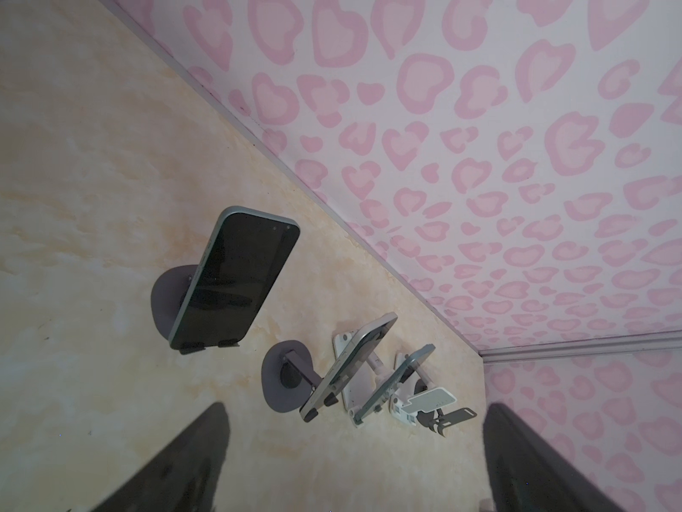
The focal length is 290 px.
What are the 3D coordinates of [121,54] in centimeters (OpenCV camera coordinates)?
(-25.6, -22.2, 35.0)

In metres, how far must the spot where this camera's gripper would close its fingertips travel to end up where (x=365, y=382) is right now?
0.415

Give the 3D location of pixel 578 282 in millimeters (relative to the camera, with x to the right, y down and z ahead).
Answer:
(506, 52, 579)

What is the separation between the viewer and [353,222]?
59.4 cm

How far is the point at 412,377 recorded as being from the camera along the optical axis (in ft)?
1.924

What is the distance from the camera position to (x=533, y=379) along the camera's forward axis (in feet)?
2.609

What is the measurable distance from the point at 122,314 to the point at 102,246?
64 mm

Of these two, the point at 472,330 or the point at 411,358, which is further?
the point at 472,330

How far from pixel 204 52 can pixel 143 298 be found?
1.044ft

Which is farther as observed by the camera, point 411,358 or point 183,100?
point 183,100

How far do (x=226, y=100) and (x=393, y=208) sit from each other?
0.322 meters

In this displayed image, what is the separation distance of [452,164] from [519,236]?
8.17 inches

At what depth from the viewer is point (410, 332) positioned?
2.052 ft

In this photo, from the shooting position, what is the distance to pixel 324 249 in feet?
1.655

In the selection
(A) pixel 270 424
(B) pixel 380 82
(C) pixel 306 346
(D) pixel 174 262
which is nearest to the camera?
(D) pixel 174 262

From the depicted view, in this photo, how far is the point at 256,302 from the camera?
286mm

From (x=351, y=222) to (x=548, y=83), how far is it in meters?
0.373

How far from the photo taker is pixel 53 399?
0.239m

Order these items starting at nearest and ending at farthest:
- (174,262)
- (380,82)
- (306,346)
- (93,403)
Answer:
(93,403) → (174,262) → (380,82) → (306,346)

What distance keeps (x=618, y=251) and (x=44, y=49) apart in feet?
2.791

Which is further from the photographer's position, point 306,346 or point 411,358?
point 306,346

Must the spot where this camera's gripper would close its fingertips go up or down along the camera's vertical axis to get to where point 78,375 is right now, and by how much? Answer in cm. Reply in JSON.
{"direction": "down", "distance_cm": 4.4}

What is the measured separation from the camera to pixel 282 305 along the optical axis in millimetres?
414

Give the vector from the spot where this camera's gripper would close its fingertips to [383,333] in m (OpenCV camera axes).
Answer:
(0.042, 0.029, 0.218)

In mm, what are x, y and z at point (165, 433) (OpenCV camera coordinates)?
(-166, 158, 283)

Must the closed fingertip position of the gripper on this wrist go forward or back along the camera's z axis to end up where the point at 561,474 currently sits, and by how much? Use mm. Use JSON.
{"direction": "back", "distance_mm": 33}

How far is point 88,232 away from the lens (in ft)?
0.929
